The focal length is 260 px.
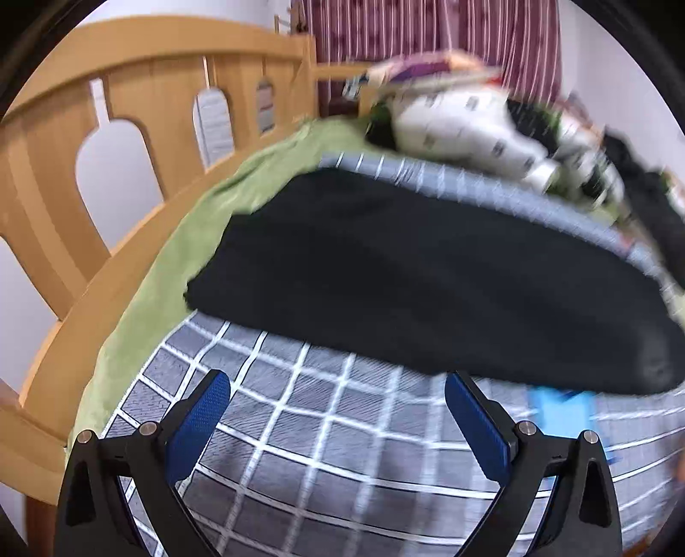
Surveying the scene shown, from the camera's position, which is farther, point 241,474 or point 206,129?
point 206,129

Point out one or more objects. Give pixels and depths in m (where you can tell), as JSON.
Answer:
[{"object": "wooden bed rail", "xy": [129, 86]}, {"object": "grey checked mat", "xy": [326, 433], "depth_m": 0.185}]

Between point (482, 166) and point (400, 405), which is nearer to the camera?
point (400, 405)

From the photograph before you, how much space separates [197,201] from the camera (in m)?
0.41

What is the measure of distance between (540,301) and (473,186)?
1.020 ft

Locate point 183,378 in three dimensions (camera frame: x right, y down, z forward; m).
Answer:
(-0.140, 0.074, 0.203)

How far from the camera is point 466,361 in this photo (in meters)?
0.21

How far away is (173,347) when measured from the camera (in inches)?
8.78

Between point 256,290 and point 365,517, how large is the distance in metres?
0.23

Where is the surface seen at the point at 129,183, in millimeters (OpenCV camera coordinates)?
(-292, -160, 257)

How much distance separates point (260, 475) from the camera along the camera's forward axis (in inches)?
6.10

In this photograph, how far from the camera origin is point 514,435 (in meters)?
0.06

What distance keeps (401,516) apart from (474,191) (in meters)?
0.53

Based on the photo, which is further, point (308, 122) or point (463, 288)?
point (308, 122)

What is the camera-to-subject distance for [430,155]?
0.54 m

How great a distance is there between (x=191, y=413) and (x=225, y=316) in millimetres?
185

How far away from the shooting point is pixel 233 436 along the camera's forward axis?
6.88 inches

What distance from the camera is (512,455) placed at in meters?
0.06
